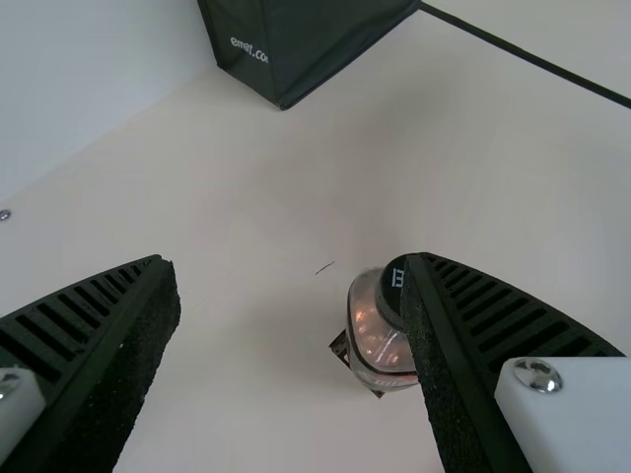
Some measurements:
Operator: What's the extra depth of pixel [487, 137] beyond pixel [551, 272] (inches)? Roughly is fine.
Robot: About 3 inches.
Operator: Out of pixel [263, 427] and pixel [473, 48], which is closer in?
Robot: Pixel [263, 427].
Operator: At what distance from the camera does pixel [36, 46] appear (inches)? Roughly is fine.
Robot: About 14 inches.
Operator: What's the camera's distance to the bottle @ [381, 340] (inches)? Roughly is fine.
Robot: About 8 inches.
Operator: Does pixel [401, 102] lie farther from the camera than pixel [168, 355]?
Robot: Yes.
